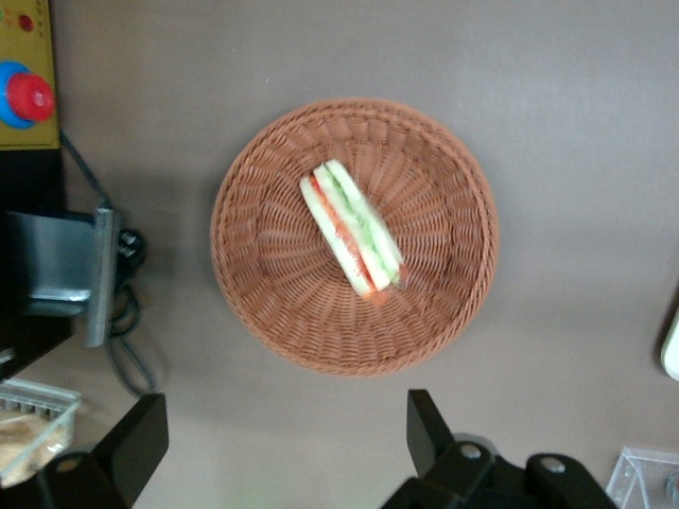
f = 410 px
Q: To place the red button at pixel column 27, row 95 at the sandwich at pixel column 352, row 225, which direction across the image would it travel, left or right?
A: right
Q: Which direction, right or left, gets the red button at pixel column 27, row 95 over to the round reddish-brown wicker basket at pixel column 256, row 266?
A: right
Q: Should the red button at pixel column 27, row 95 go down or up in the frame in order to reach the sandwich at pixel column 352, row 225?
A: down
